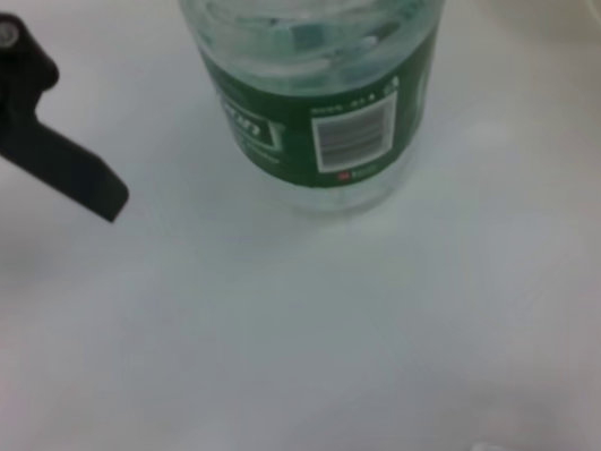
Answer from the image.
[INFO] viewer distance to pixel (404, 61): 6 inches
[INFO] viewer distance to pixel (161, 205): 9 inches
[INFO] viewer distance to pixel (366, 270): 8 inches
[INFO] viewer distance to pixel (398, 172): 8 inches
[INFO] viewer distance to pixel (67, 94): 10 inches
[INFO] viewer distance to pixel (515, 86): 9 inches
